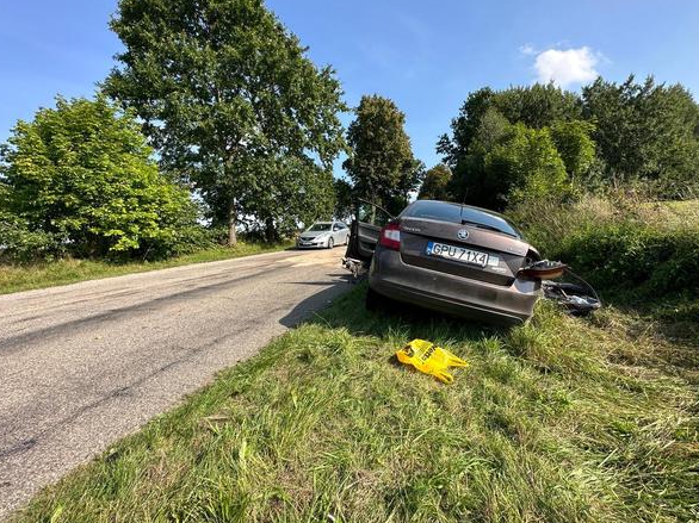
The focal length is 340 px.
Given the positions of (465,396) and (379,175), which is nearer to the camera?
(465,396)

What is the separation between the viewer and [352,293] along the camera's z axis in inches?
215

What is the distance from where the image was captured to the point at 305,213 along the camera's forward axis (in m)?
20.7

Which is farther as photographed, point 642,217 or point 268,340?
point 642,217

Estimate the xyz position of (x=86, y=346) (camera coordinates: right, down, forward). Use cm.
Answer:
(-272, 88, 366)

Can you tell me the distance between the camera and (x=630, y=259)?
4.94 meters

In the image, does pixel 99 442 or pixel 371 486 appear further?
pixel 99 442

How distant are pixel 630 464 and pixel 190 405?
2.60 meters

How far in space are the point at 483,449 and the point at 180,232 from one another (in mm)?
13338

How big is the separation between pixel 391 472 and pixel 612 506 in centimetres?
99

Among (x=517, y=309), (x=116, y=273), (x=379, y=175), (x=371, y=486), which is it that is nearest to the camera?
(x=371, y=486)

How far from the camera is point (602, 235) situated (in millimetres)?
5592

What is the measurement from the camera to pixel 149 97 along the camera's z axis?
617 inches

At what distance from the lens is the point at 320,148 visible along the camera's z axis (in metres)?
20.0

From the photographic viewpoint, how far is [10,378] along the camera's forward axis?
9.65ft

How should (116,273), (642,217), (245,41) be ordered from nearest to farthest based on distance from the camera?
(642,217) < (116,273) < (245,41)

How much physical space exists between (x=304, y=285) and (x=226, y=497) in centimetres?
560

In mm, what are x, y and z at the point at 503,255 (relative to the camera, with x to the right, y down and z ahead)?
(1448, -57, 3052)

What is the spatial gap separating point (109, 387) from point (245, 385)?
1144 millimetres

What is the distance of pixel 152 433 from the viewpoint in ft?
6.55

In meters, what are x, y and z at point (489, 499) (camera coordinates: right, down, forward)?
(0.63, 1.07, 1.50)

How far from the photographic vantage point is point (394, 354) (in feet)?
9.96

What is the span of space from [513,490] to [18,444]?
272 cm
